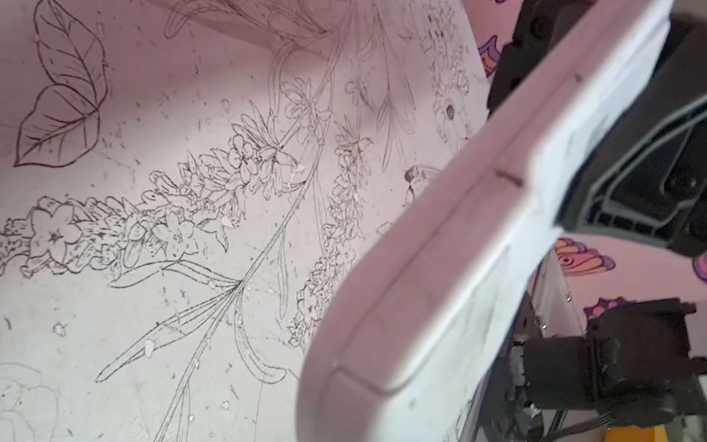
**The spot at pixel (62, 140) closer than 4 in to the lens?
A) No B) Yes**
A

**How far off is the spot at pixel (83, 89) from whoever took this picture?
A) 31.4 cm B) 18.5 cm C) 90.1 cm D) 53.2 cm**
B

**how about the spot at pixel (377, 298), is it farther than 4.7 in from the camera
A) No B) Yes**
A

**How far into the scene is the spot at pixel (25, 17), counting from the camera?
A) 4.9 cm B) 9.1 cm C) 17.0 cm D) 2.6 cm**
C

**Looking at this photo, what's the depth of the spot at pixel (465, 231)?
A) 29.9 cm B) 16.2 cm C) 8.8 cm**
C

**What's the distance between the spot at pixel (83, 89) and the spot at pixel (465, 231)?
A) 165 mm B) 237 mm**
A

